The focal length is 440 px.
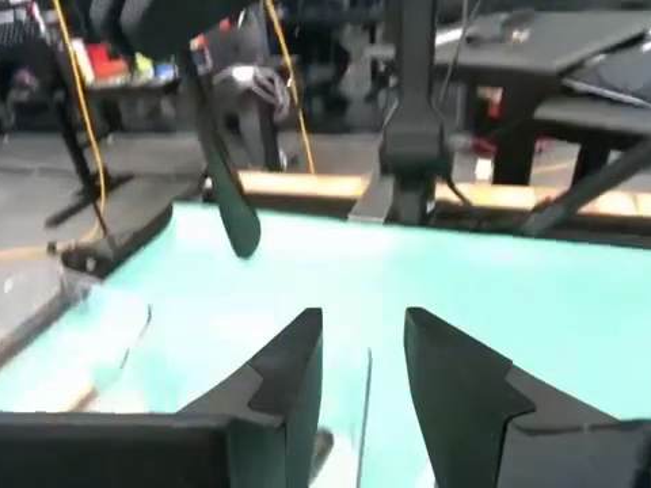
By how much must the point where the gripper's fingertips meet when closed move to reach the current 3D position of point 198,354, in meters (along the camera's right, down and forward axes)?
(-0.137, 0.091, 0.329)

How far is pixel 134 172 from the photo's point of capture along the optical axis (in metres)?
3.254

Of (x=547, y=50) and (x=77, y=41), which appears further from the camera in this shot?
(x=77, y=41)

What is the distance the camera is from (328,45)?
10.826 ft

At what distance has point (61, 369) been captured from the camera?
0.434 m

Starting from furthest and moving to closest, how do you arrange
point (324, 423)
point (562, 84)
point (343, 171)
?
point (343, 171)
point (562, 84)
point (324, 423)

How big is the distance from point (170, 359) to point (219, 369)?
56 mm

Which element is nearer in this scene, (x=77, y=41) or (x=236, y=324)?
(x=236, y=324)

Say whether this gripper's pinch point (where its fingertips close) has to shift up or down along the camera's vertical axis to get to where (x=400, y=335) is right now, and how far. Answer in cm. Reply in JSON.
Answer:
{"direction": "down", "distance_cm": 7.1}

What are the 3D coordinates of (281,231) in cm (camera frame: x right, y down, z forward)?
(-6.2, -1.8, 62.1)

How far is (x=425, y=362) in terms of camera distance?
0.293 feet

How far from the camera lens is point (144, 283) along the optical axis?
54.7 centimetres

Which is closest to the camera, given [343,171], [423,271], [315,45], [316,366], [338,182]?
[316,366]

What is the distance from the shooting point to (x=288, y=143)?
3.193 m

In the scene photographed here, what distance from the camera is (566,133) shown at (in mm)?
783

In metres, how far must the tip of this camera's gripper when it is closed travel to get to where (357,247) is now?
0.461

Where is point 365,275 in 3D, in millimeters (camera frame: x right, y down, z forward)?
(47, 38, 520)

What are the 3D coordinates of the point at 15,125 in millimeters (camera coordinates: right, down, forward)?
(-2907, -1112, 4060)

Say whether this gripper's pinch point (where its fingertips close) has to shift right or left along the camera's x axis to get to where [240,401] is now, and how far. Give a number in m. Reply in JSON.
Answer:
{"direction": "left", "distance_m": 0.021}

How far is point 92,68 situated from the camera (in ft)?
7.334

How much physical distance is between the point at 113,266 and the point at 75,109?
6.491 ft

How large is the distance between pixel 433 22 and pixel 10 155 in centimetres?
444.0

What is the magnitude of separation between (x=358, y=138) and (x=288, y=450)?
346.2 cm

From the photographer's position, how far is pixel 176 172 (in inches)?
125.61

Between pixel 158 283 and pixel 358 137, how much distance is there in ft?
10.031

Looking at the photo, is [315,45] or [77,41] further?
[315,45]
